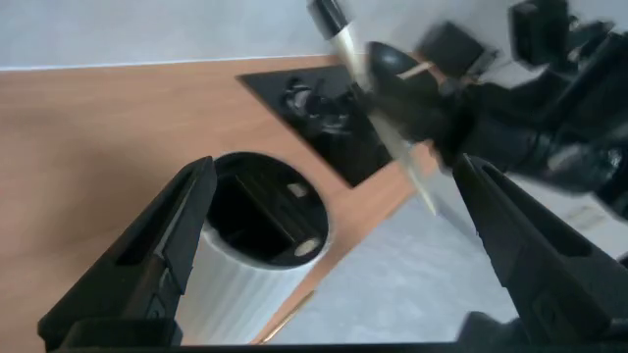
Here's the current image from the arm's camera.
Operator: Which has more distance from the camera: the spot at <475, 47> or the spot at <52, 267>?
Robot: spot at <475, 47>
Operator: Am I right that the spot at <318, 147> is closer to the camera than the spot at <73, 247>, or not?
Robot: No
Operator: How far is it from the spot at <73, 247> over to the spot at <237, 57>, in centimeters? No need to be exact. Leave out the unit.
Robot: 60
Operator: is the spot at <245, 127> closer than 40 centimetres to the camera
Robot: No
